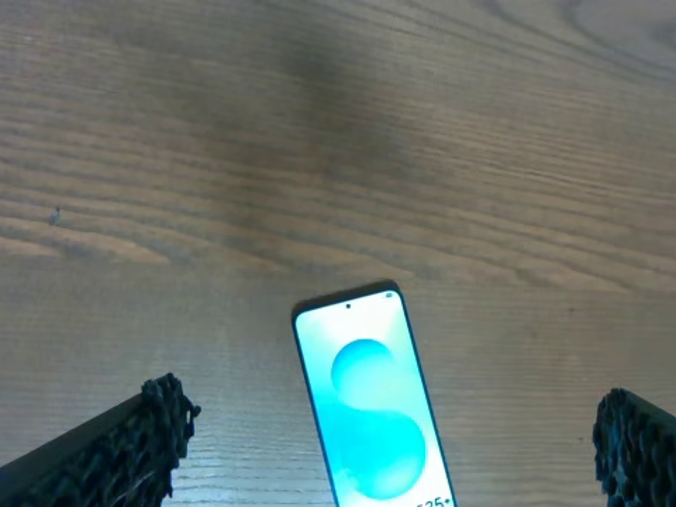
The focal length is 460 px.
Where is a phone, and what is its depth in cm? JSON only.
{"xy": [386, 469], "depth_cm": 29.0}
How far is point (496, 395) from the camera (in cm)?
32.7
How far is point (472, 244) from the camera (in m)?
0.34
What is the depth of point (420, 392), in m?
0.30
